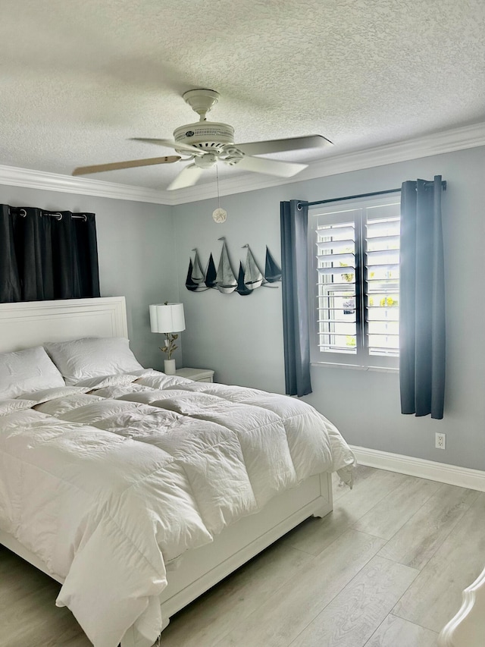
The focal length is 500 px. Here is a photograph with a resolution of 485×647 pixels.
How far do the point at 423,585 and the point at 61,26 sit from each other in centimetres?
290

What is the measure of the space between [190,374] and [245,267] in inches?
45.6

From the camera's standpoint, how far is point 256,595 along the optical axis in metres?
2.43

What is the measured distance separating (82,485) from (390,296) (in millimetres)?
2633

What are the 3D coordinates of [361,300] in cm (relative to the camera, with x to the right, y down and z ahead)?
(94, -18, 400)

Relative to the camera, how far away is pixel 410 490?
3537 mm

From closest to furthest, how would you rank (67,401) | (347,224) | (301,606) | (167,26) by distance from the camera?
1. (167,26)
2. (301,606)
3. (67,401)
4. (347,224)

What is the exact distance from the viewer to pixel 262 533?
107 inches

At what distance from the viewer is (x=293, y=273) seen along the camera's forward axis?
4.26m

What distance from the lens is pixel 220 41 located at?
2.04 m

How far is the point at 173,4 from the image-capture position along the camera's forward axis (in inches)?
69.1

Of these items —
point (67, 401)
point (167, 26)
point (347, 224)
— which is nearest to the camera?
point (167, 26)

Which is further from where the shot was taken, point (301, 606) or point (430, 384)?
point (430, 384)

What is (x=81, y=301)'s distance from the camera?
438 centimetres

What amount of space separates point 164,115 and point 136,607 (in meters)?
2.46

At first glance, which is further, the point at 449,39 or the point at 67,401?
the point at 67,401

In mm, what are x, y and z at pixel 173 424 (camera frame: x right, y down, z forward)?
(-372, 541, 2695)

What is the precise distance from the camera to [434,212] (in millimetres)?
3463

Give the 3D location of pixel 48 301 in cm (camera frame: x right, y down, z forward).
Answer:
(-161, -18, 416)

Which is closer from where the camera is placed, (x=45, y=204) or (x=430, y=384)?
(x=430, y=384)

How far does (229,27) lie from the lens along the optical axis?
1.93m

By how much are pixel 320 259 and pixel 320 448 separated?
176 centimetres

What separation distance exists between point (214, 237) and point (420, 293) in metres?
2.20
